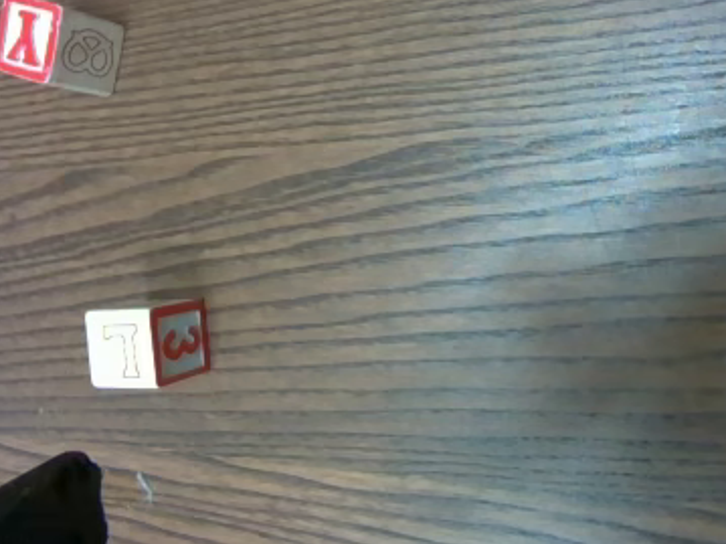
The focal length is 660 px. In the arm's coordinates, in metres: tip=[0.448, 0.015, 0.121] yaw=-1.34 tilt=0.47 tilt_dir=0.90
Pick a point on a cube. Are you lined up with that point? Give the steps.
Cube: at (150, 342)
Where the gripper would land: (565, 332)
Offset right in the image ≈ -0.144 m
Offset up in the image ≈ -0.008 m
Image right, in the arm's axes = (cos(yaw), sin(yaw)) = (cos(-1.34), sin(-1.34)) = (0.229, -0.973)
Image up, in the arm's axes = (-sin(yaw), cos(yaw)) = (0.973, 0.229)
Move = offset right × image right + offset up × image up = -0.144 × (0.229, -0.973) + (-0.008) × (0.973, 0.229) = (-0.041, 0.138) m
New position = tip + move = (0.448, 0.015) + (-0.041, 0.138) = (0.407, 0.153) m
Length of the move = √((-0.041)² + 0.138²) = 0.144 m
Lined up (within 0.02 m)? 0.144 ≥ 0.02, so no
